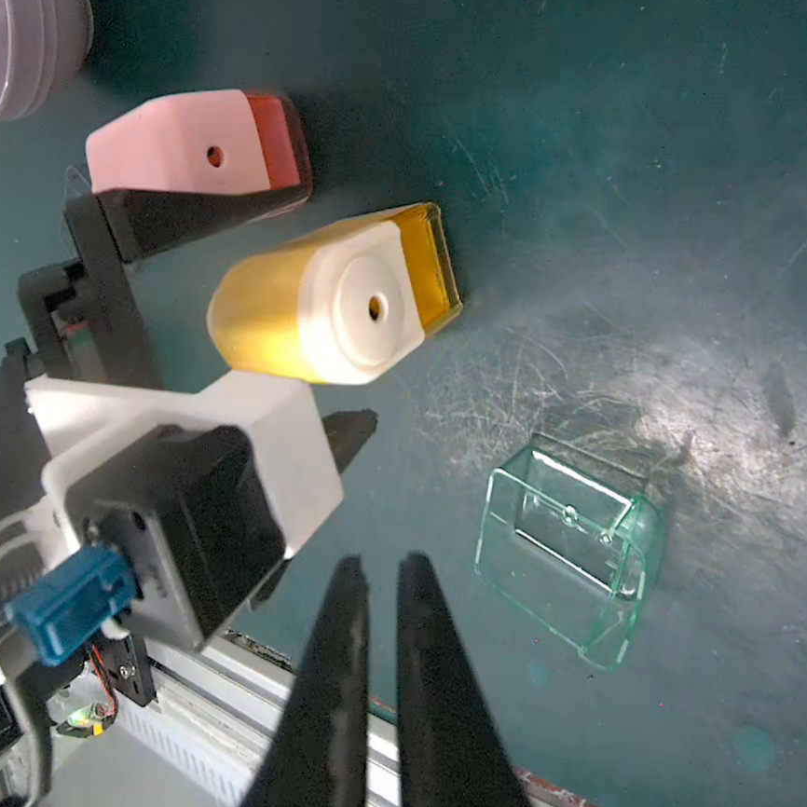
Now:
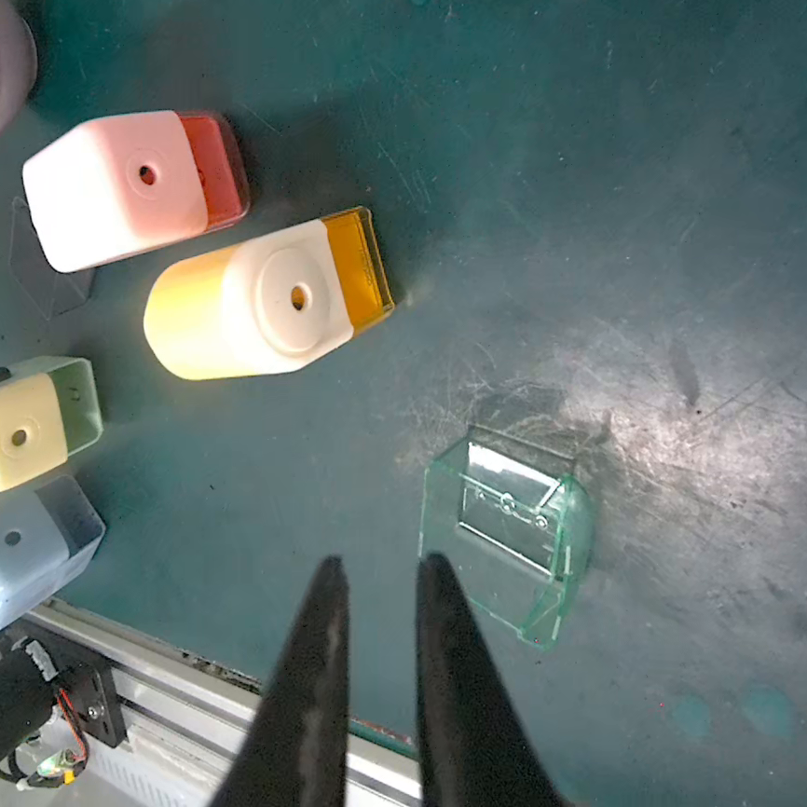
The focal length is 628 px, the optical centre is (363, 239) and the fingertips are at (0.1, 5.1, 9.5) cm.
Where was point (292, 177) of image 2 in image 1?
[357, 164]
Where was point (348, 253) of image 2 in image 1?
[419, 254]
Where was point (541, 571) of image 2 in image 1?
[602, 587]
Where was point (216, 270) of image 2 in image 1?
[292, 273]
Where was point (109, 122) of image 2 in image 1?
[178, 100]
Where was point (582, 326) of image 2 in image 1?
[668, 343]
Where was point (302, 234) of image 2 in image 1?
[377, 238]
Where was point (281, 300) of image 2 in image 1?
[359, 311]
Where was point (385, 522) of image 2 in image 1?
[435, 521]
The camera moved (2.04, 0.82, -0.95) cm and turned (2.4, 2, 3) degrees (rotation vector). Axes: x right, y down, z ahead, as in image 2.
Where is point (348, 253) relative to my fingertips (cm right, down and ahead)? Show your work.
Same point in image 1: (419, 254)
Lens distortion: small
Corrected for the turn = (419, 254) rotated by (-2.4, -2, -3) degrees = (398, 278)
Shift in x = 398 - 348 = 50 px
Pixels from centre = 398 - 363 = 35 px
Depth = (focal length · move right - pixels from centre · move ahead) / shift = (628 · 2.04 - 35 · (-0.95)) / 50 = (1281.12 - (-33.25)) / 50 = 1314.37 / 50 = 26.3 cm
Right of the camera = (x - centre x) · depth / focal length = (348 - 363) · 26.3 / 628 = -0.6 cm
Down from the camera = (y - centre y) · depth / focal length = (253 - 239) · 26.3 / 628 = 0.6 cm
From the fingertips = (right, down, depth) - fingertips = (-0.6, 0.6, 26.3) - (0.1, 5.1, 9.5) = (-0.7, -4.5, 16.8) cm
If I closed now, would that point be between the fingertips? no
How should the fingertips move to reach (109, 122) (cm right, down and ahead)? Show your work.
Same point in image 1: (178, 100)
Lens distortion: small
Corrected for the turn = (178, 100) rotated by (-2.4, -2, -3) degrees = (149, 136)
Shift in x = 149 - 109 = 40 px
Pixels from centre = 149 - 363 = -214 px
Depth = (focal length · move right - pixels from centre · move ahead) / shift = (628 · 2.04 - (-214) · (-0.95)) / 40 = (1281.12 - 203.3) / 40 = 1077.82 / 40 = 26.9 cm
Right of the camera ≈ -11.0 cm
Down from the camera ≈ -4.7 cm
From the fingertips = (right, down, depth) - fingertips = (-11.0, -4.7, 26.9) - (0.1, 5.1, 9.5) = (-11.1, -9.8, 17.4) cm
If I closed now, would that point be between the fingertips? no
